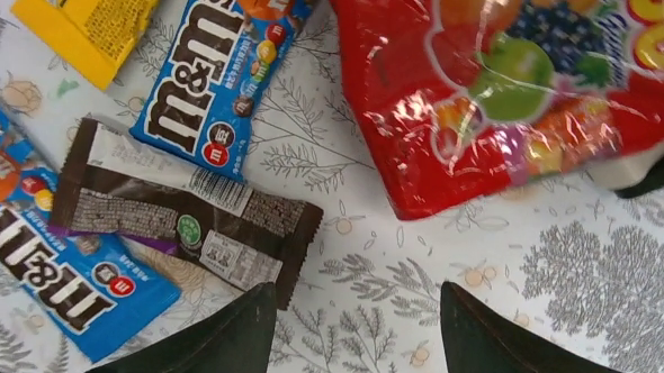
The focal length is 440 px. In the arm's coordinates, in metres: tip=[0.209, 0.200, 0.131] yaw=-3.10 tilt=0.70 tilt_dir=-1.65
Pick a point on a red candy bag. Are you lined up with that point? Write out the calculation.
Red candy bag: at (496, 76)
Going straight down, the gripper lands at: (339, 234)
Error right in the image ≈ 0.064 m
Error up in the image ≈ 0.079 m
Image right, in the arm's axes = (cos(yaw), sin(yaw)) = (cos(-3.10), sin(-3.10)) = (-0.999, -0.042)
Image up, in the arm's axes = (-sin(yaw), cos(yaw)) = (0.042, -0.999)
Move = error right · image right + error up · image up = 0.064 · (-0.999, -0.042) + 0.079 · (0.042, -0.999) = (-0.061, -0.082) m
Goal = tip + move = (0.209, 0.200) + (-0.061, -0.082) = (0.148, 0.118) m
Distance to move = √((-0.061)² + (-0.082)²) = 0.102 m
Lined up (within 0.02 m)? 0.102 ≥ 0.02, so no
